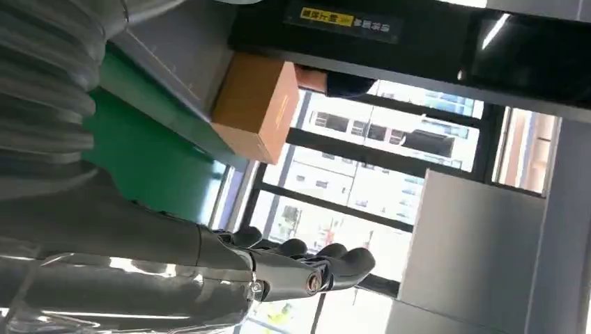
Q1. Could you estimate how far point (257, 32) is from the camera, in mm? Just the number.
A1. 555

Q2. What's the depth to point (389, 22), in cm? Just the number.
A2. 51.0

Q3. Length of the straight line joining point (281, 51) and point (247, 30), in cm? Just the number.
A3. 8.2

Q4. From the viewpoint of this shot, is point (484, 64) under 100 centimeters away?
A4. yes

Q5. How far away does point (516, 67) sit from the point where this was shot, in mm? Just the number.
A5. 458

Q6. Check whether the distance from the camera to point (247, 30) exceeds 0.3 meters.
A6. yes

